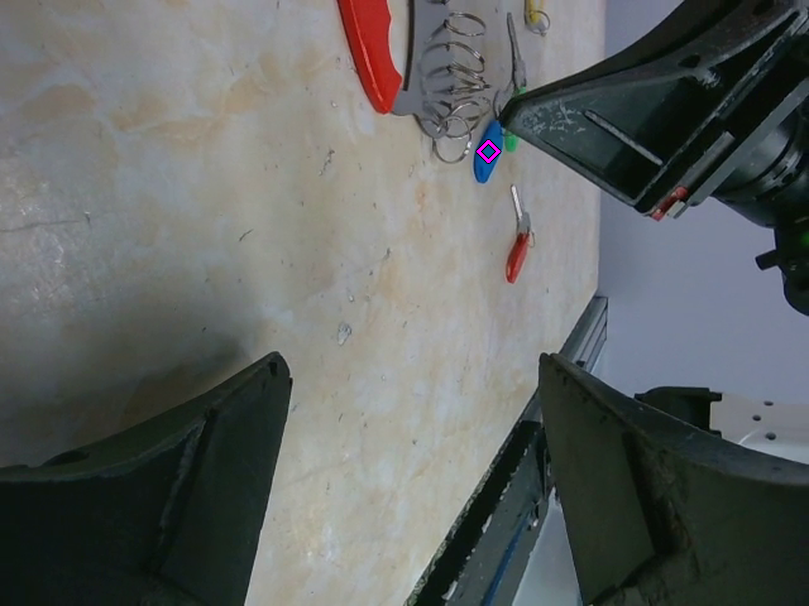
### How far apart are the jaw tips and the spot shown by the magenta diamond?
19.3cm away.

